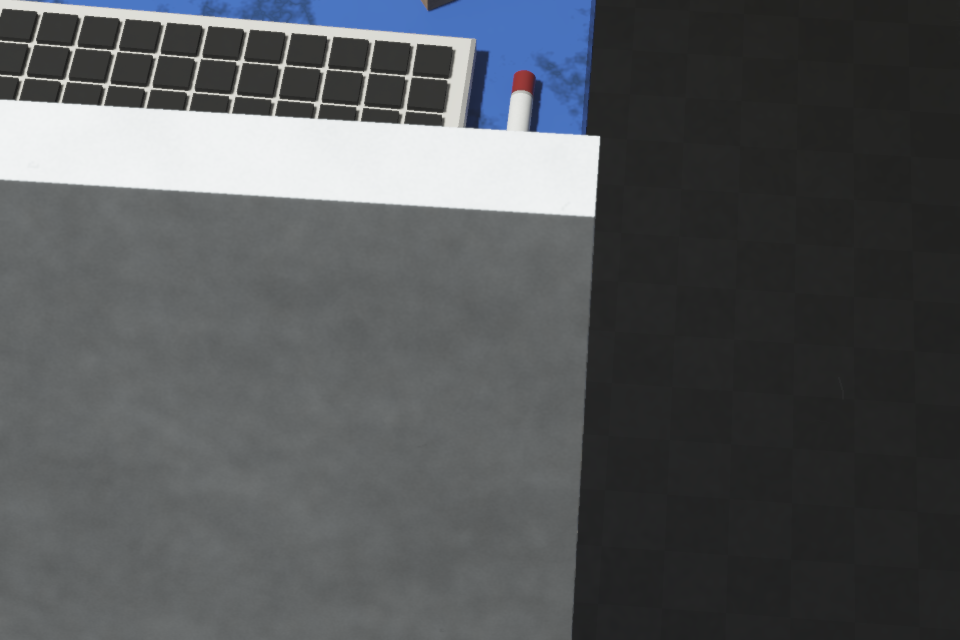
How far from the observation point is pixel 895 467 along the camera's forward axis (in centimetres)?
159.8

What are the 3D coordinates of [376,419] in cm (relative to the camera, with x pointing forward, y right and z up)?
(53.6, -2.5, -2.4)

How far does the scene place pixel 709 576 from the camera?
1.556m

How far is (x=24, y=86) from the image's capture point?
1.001 m

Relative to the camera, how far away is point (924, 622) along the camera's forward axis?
1536mm

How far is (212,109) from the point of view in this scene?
99.3 centimetres

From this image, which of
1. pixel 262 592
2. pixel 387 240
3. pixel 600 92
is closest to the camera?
pixel 387 240

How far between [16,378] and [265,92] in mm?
478

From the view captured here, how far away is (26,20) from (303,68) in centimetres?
13.0

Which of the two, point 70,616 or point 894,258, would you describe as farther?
point 894,258

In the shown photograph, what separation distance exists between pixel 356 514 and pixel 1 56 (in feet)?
1.626

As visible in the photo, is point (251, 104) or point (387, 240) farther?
point (251, 104)

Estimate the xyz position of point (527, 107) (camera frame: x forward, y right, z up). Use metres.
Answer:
(1.001, 0.021, 0.094)

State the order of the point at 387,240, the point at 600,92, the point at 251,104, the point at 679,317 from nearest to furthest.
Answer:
the point at 387,240 → the point at 251,104 → the point at 679,317 → the point at 600,92

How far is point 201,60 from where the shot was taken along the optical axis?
1007 millimetres

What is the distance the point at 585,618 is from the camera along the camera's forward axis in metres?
1.541

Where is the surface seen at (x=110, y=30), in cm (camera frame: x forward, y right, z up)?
(101.7, -16.7, 13.1)

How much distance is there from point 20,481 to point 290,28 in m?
0.473

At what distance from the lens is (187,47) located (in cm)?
101.1

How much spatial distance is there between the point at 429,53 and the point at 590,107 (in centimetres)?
76.9

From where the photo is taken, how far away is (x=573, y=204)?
0.457 meters

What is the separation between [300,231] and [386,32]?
560 mm
